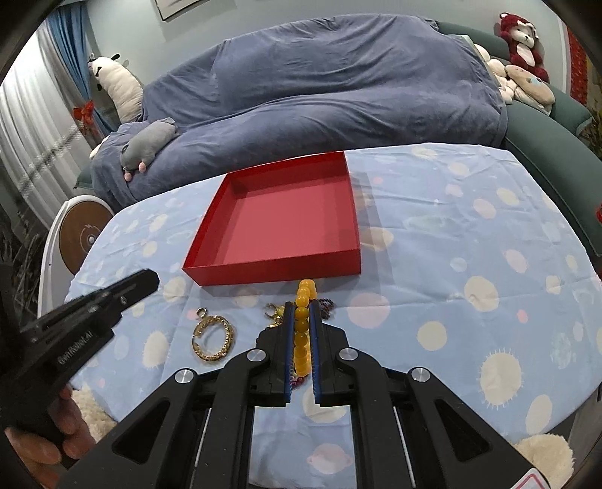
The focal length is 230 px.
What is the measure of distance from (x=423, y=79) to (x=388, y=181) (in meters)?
0.95

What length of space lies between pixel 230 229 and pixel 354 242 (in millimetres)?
220

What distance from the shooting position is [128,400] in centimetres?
22.6

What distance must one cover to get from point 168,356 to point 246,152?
84.2 cm

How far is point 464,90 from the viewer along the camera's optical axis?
28.02 inches

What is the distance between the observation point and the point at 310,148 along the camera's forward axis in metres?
0.87

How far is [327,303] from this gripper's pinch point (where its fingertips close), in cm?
14.3

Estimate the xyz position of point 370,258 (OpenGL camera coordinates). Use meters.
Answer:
(0.090, -0.007, -0.297)

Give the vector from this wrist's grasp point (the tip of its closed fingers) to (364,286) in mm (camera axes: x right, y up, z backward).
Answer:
(74, -4, -145)

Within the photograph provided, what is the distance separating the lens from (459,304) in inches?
8.80

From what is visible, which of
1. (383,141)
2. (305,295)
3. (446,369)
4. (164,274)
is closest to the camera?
(305,295)

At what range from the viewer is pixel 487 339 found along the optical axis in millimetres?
187

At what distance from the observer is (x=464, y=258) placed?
0.846 feet

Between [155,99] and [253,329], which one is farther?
[155,99]

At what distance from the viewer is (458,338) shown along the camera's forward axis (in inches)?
7.91

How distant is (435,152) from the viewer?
421 mm

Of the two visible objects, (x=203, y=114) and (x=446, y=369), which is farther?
(x=203, y=114)

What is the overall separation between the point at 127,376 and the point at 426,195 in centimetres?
57.6

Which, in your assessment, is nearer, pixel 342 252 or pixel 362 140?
pixel 342 252

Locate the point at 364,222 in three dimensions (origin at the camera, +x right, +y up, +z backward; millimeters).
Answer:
(94, 46, -339)

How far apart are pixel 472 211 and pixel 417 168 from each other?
146 mm

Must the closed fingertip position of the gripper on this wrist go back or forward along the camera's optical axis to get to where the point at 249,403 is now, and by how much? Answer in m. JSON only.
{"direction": "back", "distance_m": 0.075}

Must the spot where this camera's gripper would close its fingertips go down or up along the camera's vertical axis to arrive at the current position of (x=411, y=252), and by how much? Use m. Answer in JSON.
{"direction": "up", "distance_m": 0.038}

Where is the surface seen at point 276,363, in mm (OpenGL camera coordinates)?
(-9, -37, -73)

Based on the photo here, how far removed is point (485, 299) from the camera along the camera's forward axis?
0.21m

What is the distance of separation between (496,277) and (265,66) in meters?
1.38

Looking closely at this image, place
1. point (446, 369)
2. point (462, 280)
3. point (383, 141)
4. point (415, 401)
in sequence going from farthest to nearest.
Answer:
point (383, 141) > point (462, 280) > point (446, 369) > point (415, 401)
